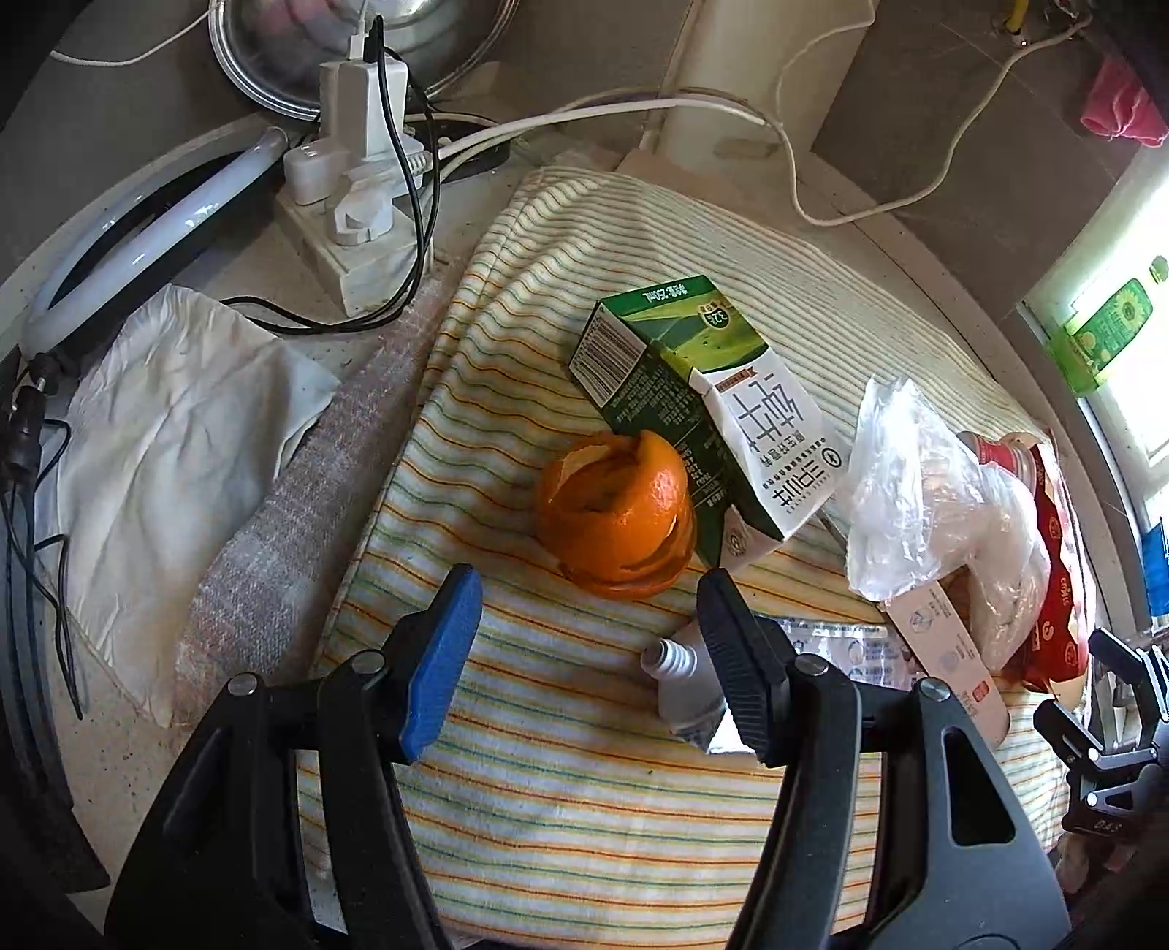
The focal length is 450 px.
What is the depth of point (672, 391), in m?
0.161
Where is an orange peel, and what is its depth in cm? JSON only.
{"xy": [617, 514], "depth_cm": 13.1}
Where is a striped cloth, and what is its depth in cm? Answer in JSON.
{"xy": [585, 803], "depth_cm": 12.2}
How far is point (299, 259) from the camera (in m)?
0.224
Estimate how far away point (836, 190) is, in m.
0.452
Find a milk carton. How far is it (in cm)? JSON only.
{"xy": [701, 417], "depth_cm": 15.5}
